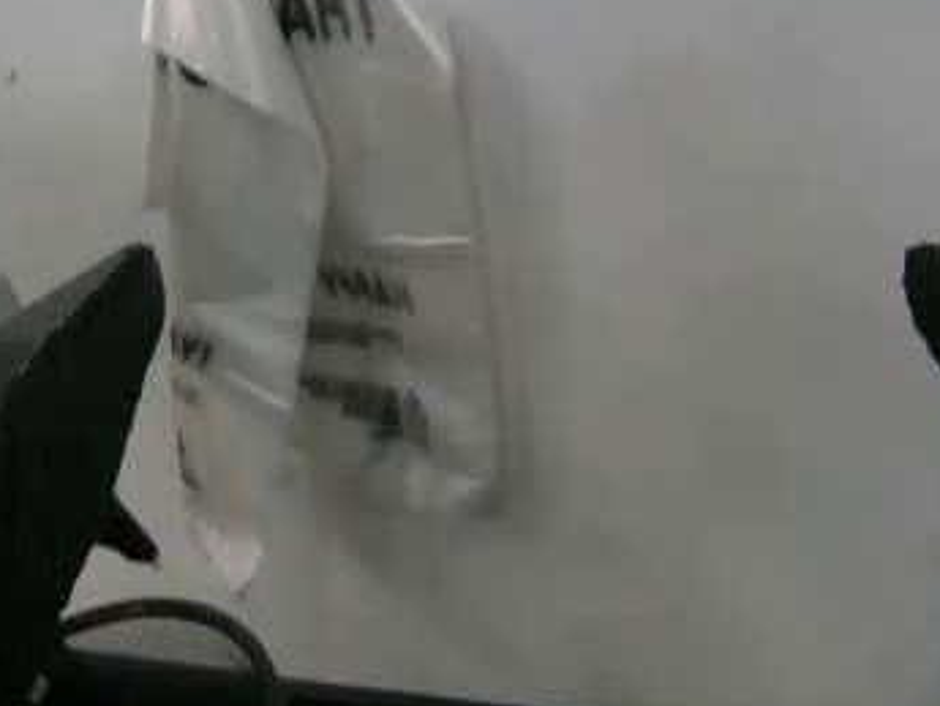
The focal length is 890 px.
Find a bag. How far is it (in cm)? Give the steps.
Location: (311, 156)
Edge pixels: (154, 129), (457, 94)
Size in the image = sqrt((457 - 154)^2 + (129 - 94)^2) = 305 px
Physical size ≈ 18.3 cm
Distance from the camera = focal length * physical size / size in the image = 890 * 18.3 / 305 = 53.4 cm
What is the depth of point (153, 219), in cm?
61.9
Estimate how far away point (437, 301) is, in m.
0.531
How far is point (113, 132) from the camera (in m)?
0.609
